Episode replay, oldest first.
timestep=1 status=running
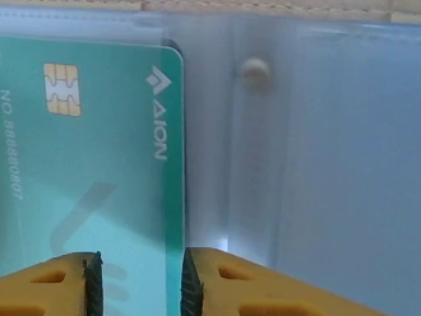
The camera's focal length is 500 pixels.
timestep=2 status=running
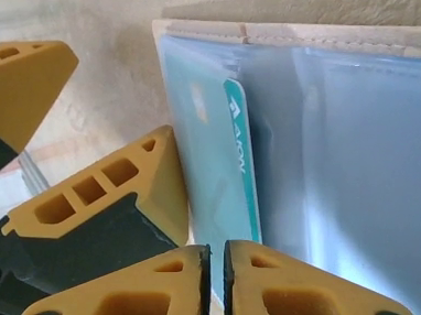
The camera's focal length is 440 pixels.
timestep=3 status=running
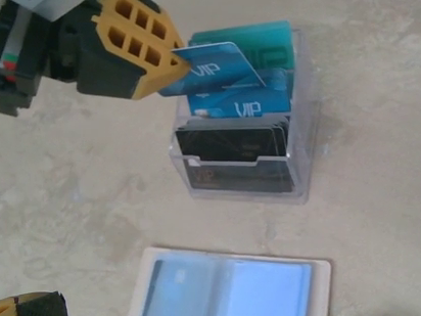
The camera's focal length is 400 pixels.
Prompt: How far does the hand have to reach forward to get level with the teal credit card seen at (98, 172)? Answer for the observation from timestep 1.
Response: around 0.8 inches

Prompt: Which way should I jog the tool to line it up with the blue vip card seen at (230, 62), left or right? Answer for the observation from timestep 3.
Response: left

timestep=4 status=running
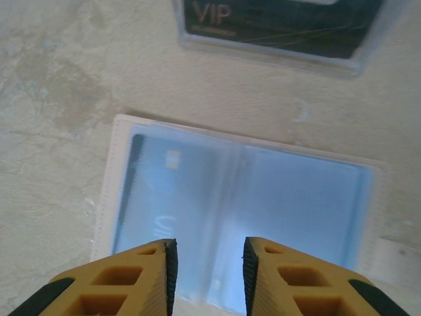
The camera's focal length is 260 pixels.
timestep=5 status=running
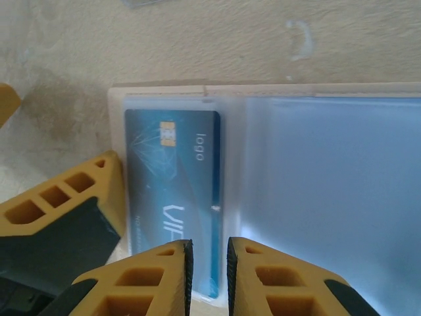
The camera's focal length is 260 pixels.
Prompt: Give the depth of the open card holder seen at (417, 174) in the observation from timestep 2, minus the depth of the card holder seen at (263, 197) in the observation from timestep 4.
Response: -2.6 inches

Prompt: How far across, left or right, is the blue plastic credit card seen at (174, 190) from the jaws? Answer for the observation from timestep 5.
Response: 0.7 inches left

